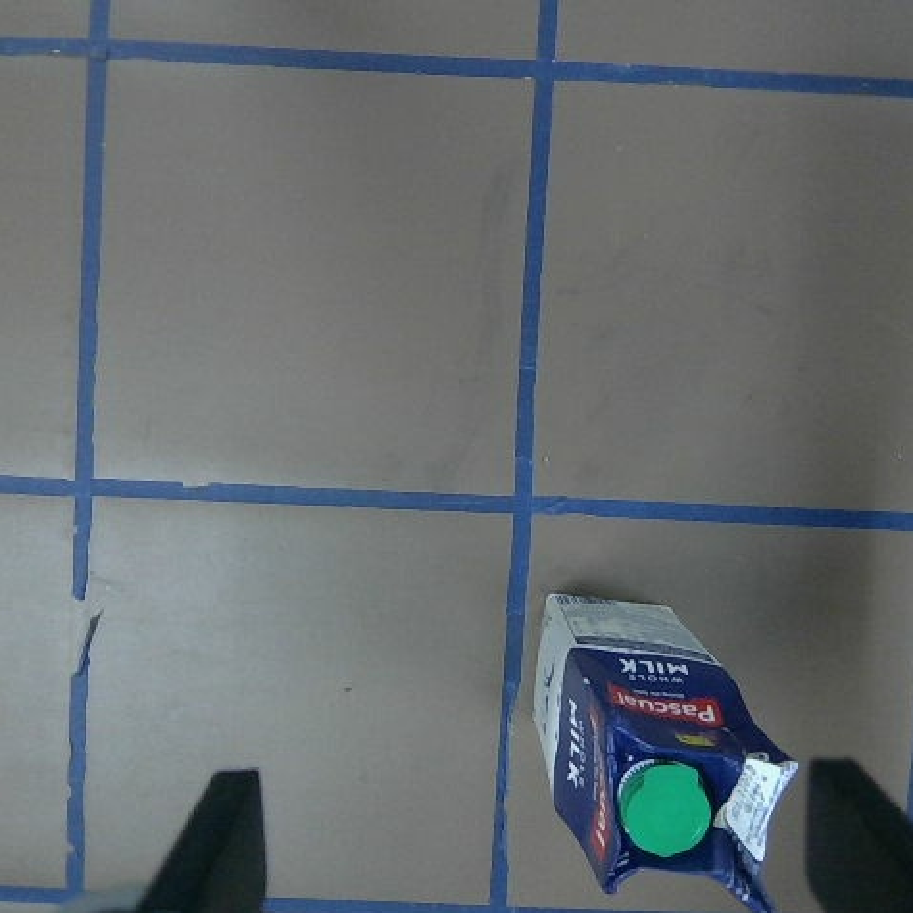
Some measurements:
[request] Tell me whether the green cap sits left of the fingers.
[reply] nope
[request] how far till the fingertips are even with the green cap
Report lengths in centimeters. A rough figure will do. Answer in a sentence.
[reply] Ignoring sideways offset, the green cap is ahead of the fingertips along the gripper's axis by 15 cm.
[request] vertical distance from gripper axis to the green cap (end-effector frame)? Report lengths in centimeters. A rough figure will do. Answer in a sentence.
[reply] Seen from the wrist camera, the green cap sits off the gripper axis vertically, at 7 cm down.
